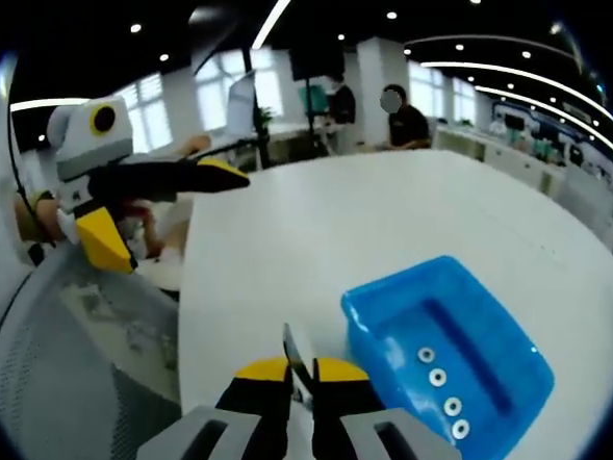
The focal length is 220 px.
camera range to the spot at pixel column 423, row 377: 5.1 inches
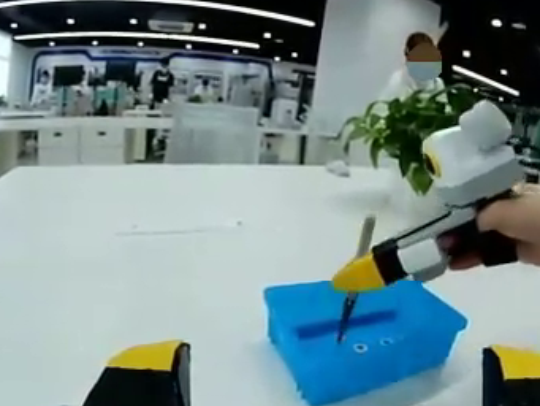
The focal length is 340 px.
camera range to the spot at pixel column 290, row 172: 44.6 inches
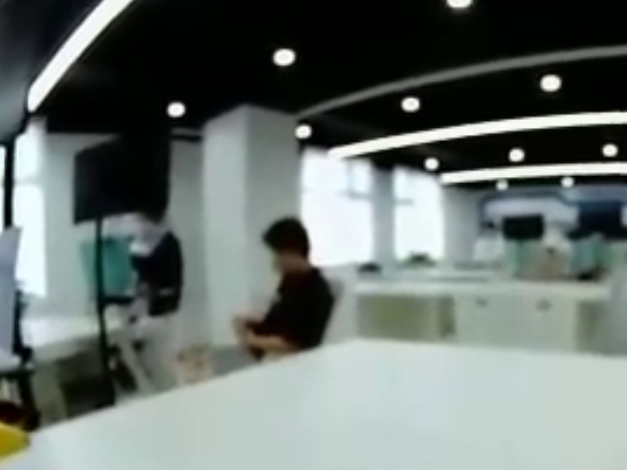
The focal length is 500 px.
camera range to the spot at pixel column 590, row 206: 176.8 inches
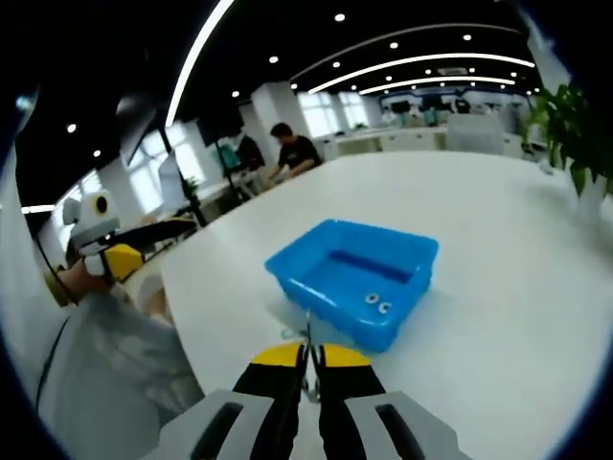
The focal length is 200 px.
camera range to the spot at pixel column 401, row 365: 5.4 inches
